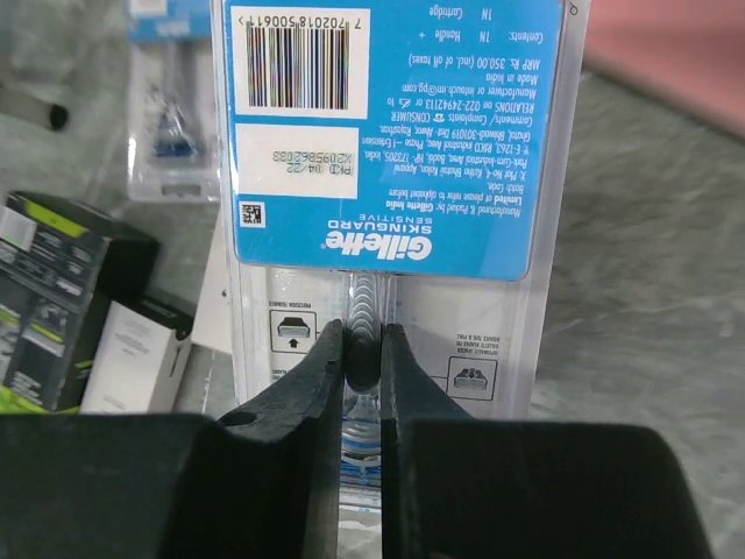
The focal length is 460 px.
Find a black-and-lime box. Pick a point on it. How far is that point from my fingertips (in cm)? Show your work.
Where the fingertips would meet: pixel (364, 334), depth ≈ 14.9 cm
Black-and-lime box: pixel (71, 261), depth ≈ 32.0 cm
Ahead = object depth - fingertip depth = 32.0 - 14.9 = 17.1 cm
Right of the fingertips ≈ -21.3 cm
Down from the fingertips ≈ -2.9 cm
Distance = sqrt(ahead^2 + right^2 + down^2) = sqrt(17.1^2 + (-21.3)^2 + (-2.9)^2) = 27.5 cm
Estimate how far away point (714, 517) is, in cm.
28.1
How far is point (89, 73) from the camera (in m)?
0.378
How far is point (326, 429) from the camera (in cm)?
8.0
